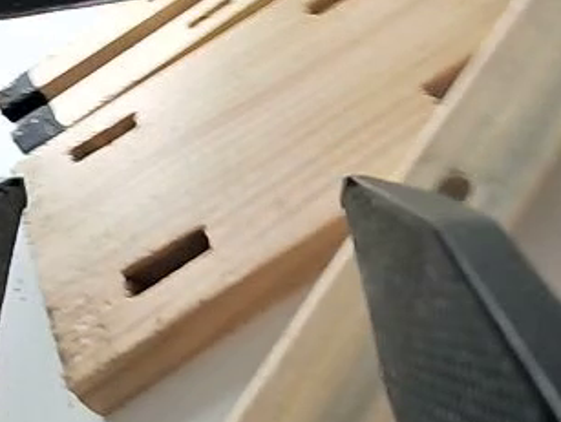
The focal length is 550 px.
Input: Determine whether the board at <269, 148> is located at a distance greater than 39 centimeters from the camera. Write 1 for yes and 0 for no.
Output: 0
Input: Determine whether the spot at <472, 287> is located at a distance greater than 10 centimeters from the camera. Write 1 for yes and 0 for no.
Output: 0
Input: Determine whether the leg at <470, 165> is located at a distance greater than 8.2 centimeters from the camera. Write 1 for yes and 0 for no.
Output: 1
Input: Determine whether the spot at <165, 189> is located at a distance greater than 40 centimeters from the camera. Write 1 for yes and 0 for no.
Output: 0
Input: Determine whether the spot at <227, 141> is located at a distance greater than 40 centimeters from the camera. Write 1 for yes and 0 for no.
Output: 0
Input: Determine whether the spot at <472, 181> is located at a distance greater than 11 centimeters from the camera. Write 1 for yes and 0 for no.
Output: 1
